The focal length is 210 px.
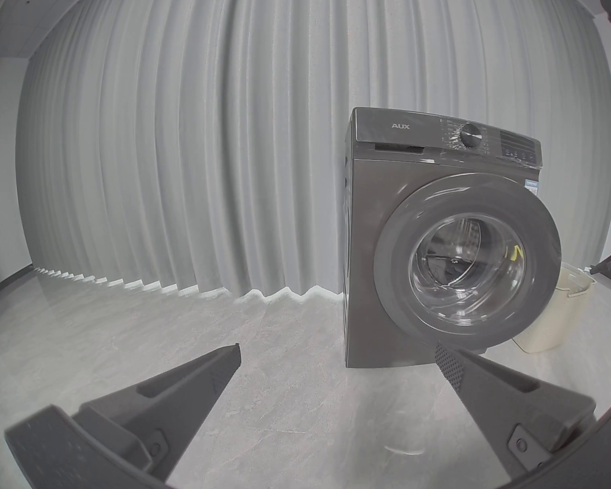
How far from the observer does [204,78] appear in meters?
0.844

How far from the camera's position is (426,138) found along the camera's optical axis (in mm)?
400

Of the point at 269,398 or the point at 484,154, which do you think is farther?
the point at 269,398

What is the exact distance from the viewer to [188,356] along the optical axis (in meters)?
0.781

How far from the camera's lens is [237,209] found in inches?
42.68

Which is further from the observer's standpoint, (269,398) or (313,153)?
(313,153)

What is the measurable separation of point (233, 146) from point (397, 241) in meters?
0.902

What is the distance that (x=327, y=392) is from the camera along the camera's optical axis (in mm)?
617

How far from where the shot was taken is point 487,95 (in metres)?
0.689

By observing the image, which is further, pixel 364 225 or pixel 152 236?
pixel 152 236

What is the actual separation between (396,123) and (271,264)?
37.14 inches

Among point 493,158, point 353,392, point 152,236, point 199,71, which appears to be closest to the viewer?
point 493,158

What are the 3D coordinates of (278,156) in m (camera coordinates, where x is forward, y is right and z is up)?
(0.957, -0.135, 0.421)

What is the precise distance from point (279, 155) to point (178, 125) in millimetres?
569

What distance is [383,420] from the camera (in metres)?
0.488

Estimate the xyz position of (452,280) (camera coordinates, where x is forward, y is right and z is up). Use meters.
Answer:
(0.607, 0.507, -0.130)

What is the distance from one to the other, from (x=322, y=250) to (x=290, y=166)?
0.459 metres

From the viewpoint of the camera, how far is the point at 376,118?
41.1 cm

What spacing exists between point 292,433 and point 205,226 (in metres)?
1.049

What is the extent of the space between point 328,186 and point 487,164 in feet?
2.234

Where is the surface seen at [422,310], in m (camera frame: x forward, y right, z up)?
(0.494, 0.315, -0.183)

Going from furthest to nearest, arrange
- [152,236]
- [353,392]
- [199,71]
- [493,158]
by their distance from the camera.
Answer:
[152,236]
[199,71]
[353,392]
[493,158]

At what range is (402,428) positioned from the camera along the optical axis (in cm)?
44.9
